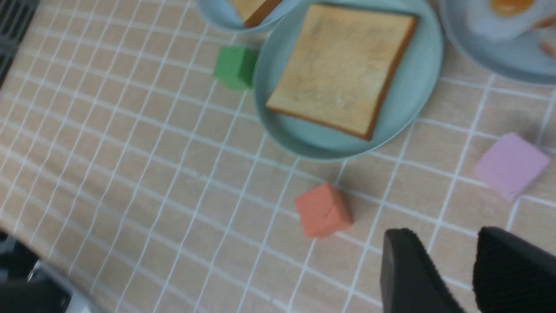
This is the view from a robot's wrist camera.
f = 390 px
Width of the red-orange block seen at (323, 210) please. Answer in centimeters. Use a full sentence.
The red-orange block seen at (323, 210) measures 5 cm across.
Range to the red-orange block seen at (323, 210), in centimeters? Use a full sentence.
In camera coordinates, the red-orange block seen at (323, 210) has a depth of 34 cm.
